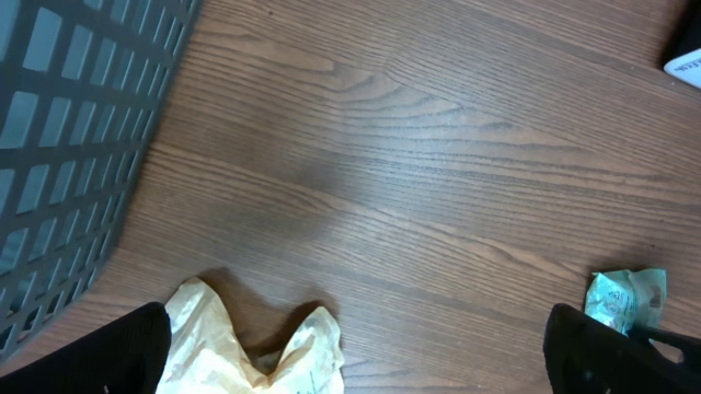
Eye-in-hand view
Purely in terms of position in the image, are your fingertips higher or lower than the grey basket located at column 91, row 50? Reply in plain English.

In the image, the fingertips appear lower than the grey basket located at column 91, row 50.

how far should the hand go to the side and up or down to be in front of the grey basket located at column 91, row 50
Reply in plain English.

The gripper is lined up with the grey basket once it moves 136 mm left and 60 mm up.

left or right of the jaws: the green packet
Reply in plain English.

For alignment with the green packet, the direction of travel is right.

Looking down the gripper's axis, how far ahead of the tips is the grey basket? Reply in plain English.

Only counting the approach direction, the grey basket is forward of the fingertip plane by 127 mm.

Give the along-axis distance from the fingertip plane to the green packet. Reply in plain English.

The along-axis distance from the fingertips to the green packet works out to 225 mm.

